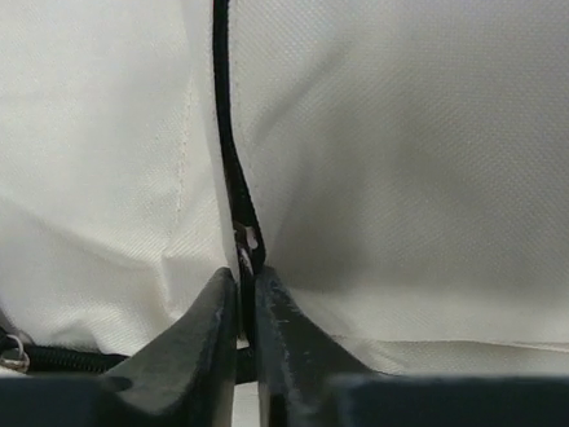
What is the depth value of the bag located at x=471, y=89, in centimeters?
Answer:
15.4 centimeters, roughly.
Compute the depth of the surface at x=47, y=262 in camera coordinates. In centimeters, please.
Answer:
About 20.2 centimeters from the camera.
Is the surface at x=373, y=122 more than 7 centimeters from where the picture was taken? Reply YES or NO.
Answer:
YES
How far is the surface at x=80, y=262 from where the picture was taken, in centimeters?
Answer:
I'd say 19.8 centimeters.
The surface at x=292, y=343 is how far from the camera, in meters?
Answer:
About 0.101 meters from the camera.
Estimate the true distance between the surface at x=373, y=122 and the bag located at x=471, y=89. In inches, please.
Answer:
1.1 inches or so.
